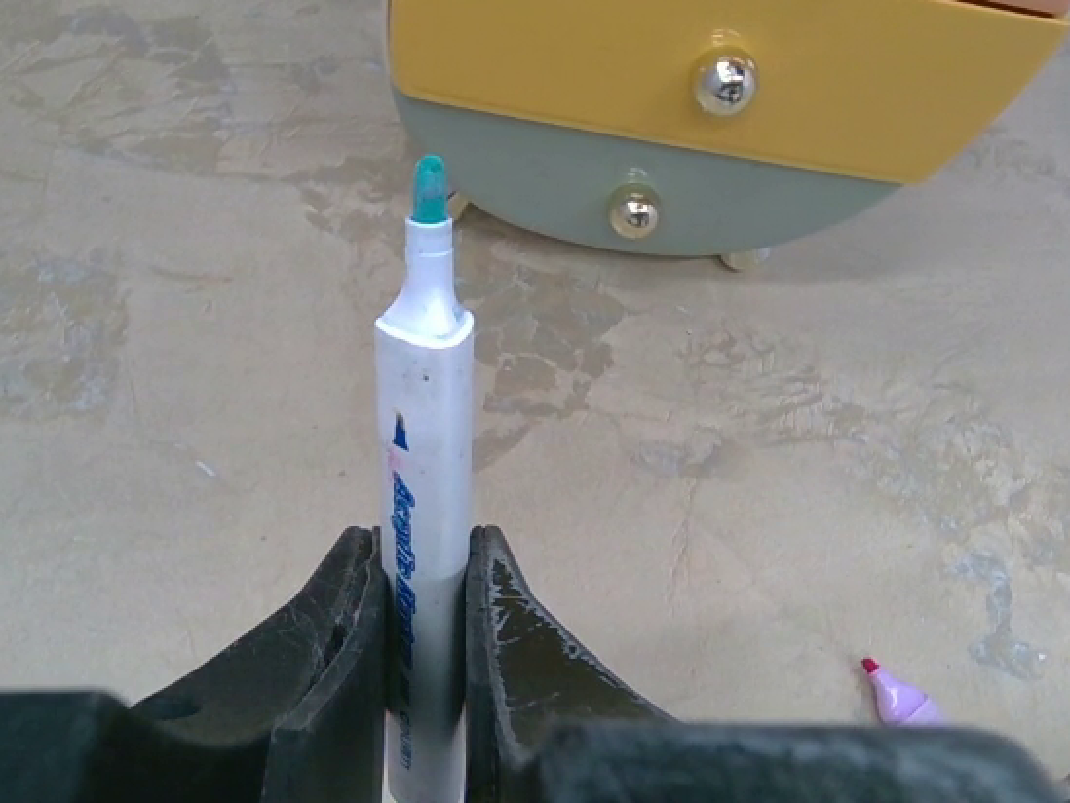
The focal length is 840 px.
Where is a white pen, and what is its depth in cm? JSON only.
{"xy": [425, 379], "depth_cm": 10.1}
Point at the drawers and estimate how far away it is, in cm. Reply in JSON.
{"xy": [729, 47], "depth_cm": 28.1}
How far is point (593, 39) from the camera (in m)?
0.28
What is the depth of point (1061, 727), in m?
0.36
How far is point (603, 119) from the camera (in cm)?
31.0
